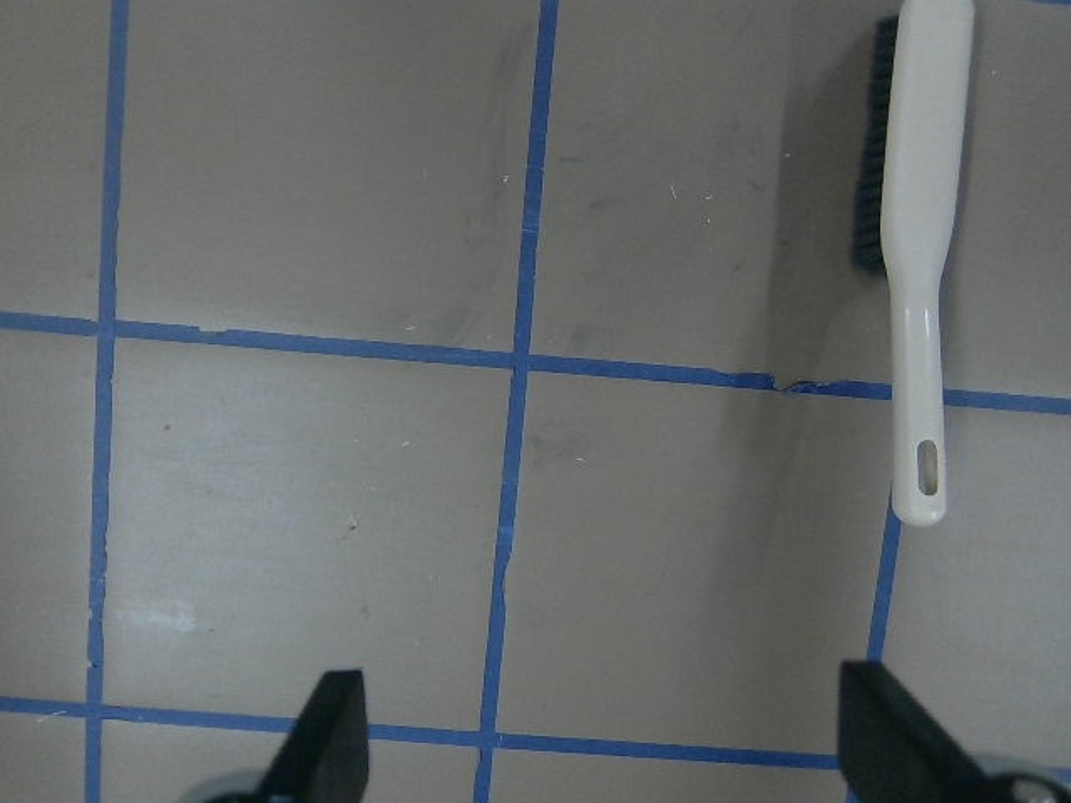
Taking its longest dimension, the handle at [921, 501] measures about 122 millimetres.
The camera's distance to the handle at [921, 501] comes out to 384 millimetres.
